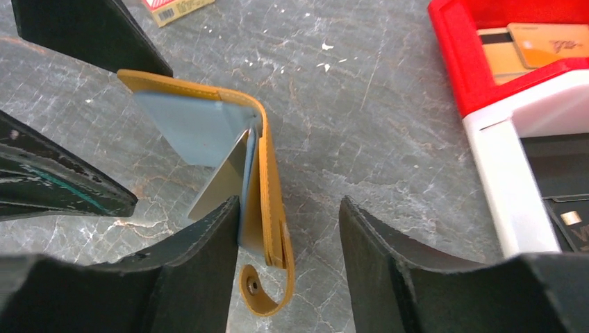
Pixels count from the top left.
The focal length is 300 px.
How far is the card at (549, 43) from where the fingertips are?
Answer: Around 309 mm, I'd say.
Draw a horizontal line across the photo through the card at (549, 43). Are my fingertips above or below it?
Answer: The fingertips appear below the card at (549, 43) in the photo.
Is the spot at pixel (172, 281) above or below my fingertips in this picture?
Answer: The spot at pixel (172, 281) appears below the fingertips in the picture.
